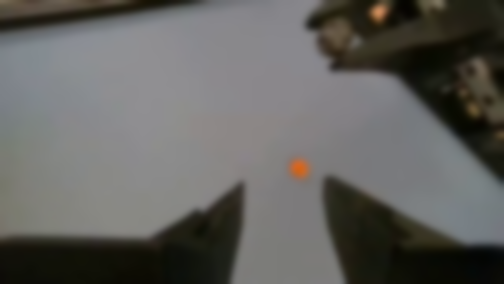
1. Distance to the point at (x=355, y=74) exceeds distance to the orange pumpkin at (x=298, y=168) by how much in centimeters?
14.4
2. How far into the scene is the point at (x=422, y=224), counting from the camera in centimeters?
6.6
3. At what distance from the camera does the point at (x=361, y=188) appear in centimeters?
36.9
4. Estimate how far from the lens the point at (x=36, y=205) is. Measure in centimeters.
25.4
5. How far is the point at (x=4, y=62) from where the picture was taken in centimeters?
31.9
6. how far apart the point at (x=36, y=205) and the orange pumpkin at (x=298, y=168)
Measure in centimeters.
29.9
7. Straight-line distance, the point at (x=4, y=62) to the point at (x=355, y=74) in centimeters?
54.5
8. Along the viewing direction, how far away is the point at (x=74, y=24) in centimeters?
37.5
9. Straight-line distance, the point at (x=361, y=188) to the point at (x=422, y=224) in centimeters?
32.6
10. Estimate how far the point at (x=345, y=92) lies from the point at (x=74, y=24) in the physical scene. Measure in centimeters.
45.4
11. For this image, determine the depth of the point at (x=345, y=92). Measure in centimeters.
46.5
